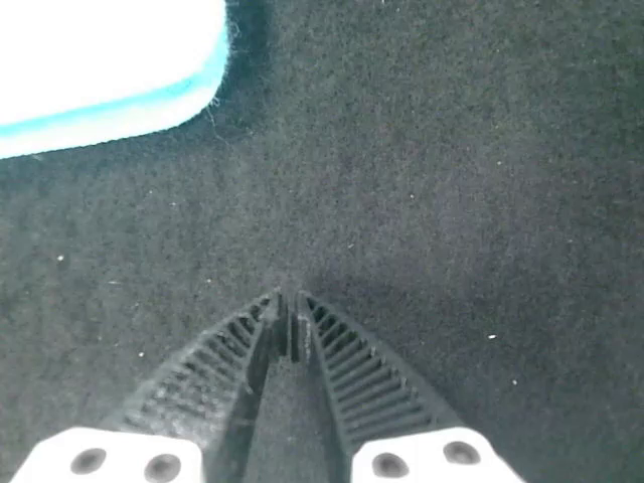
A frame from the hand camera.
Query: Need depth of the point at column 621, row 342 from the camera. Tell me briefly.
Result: Around 14.1 centimetres.
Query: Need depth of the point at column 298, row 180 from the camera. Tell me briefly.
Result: Around 15.2 centimetres.
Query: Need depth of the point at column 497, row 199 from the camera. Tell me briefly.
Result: Around 14.7 centimetres.
